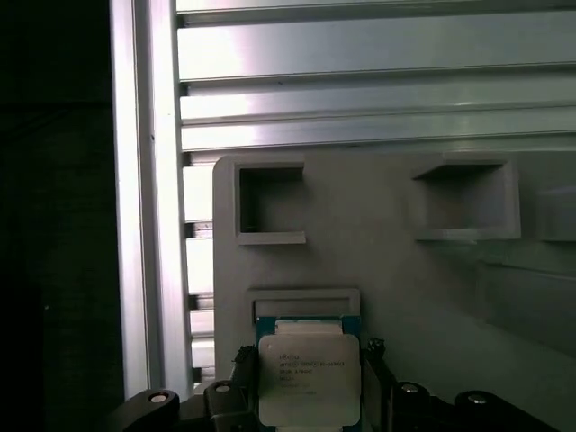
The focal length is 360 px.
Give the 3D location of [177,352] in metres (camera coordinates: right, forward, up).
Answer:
(-0.060, 0.196, -0.073)

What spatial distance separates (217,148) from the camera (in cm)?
19.9

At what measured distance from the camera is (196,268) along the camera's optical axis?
0.647ft

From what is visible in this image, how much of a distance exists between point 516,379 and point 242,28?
0.246 m

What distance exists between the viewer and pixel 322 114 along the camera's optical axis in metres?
0.202

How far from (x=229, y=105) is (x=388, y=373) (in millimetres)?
157

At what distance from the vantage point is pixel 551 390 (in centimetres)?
19.1

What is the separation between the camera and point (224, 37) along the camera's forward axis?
202 millimetres

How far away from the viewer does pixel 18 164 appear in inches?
40.62

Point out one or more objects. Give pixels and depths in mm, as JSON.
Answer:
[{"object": "grey plastic fixture", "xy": [395, 261], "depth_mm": 192}]

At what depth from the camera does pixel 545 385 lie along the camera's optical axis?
19.1 centimetres

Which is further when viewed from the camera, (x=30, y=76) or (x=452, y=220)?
(x=30, y=76)

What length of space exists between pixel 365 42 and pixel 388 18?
20 millimetres

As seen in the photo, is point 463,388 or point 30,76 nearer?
point 463,388

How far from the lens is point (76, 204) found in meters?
1.029

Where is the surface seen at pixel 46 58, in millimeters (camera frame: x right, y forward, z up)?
(-699, 1024, 473)

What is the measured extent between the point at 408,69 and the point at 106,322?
1.074 meters

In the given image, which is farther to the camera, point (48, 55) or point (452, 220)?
point (48, 55)
